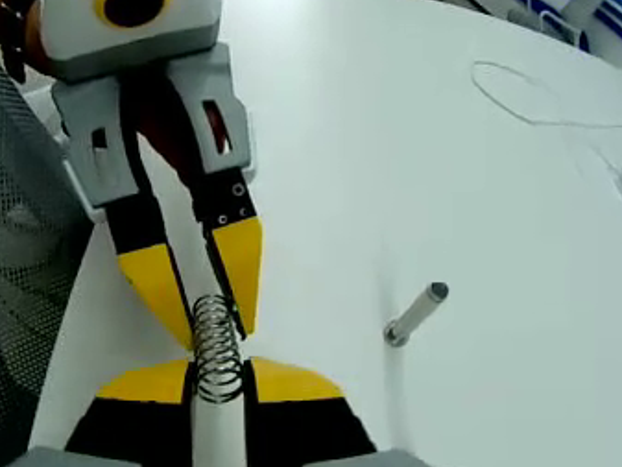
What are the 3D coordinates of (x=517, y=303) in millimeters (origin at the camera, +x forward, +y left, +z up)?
(268, -161, -58)

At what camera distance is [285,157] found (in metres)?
0.310

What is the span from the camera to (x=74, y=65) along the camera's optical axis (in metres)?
0.126

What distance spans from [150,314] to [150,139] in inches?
4.01

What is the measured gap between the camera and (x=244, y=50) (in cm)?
40.9

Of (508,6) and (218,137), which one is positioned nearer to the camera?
(218,137)

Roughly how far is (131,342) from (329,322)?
11.6 centimetres

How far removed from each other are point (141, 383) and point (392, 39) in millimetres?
540

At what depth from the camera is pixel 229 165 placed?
0.509 ft

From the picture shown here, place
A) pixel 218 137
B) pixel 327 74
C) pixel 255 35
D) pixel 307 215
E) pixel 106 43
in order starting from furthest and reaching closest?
pixel 255 35 > pixel 327 74 > pixel 307 215 > pixel 218 137 > pixel 106 43

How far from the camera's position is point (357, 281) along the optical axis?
255 millimetres

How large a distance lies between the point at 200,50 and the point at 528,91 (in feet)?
1.745

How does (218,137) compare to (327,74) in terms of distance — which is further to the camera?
(327,74)

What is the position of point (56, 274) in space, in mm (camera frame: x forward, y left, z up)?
(221, 168, -33)

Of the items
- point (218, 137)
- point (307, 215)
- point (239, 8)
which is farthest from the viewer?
point (239, 8)

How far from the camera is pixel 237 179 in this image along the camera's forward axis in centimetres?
15.8

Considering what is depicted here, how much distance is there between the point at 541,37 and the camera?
2.353 ft

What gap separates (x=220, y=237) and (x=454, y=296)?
183 millimetres

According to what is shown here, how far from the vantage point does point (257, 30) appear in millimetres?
447

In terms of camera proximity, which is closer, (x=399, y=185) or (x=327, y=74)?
(x=399, y=185)

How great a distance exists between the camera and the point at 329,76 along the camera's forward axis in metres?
0.401

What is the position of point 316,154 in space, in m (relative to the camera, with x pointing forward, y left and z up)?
(0.321, -0.005, 0.065)

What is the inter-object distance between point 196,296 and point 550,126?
49.1cm
